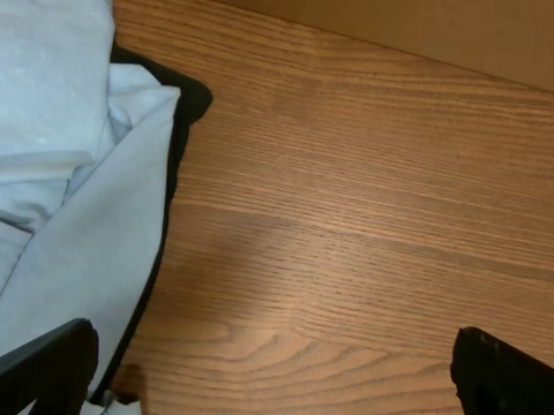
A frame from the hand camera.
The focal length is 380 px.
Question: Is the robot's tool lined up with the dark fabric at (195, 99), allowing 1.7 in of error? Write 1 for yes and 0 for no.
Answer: 0

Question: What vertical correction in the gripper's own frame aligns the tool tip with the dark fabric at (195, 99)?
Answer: Up: 20 mm

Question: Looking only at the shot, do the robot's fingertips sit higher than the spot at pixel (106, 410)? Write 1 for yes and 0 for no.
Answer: 1

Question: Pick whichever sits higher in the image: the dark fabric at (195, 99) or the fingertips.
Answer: The dark fabric at (195, 99)

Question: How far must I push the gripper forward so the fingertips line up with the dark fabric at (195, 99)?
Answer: About 226 mm

